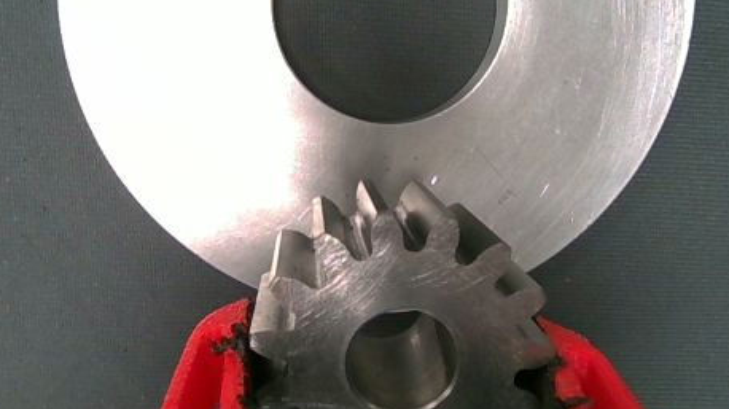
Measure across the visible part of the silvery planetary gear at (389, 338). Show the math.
True size ≈ 3.6 cm
Edges: (269, 359), (535, 313)
Size in pixels = √((535 − 269)² + (359 − 313)²) = 270 px
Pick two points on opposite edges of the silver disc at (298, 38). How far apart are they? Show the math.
True size ≈ 13.6 cm
Edges: (65, 53), (691, 13)
Size in pixels = √((691 − 65)² + (53 − 13)²) = 627 px
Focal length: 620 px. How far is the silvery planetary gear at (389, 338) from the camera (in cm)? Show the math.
Distance from the camera = focal length × true size / size in pixels = 620 × 3.6 / 270 = 8.3 cm
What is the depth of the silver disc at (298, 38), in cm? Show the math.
Distance from the camera = focal length × true size / size in pixels = 620 × 13.6 / 627 = 13.4 cm
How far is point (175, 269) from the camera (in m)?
0.142
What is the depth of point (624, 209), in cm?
15.2
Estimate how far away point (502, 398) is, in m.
0.084
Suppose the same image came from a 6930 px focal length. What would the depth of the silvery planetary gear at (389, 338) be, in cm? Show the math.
Distance from the camera = focal length × true size / size in pixels = 6930 × 3.6 / 270 = 92.4 cm
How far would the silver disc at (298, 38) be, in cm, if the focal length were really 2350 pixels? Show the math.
Distance from the camera = focal length × true size / size in pixels = 2350 × 13.6 / 627 = 51.0 cm
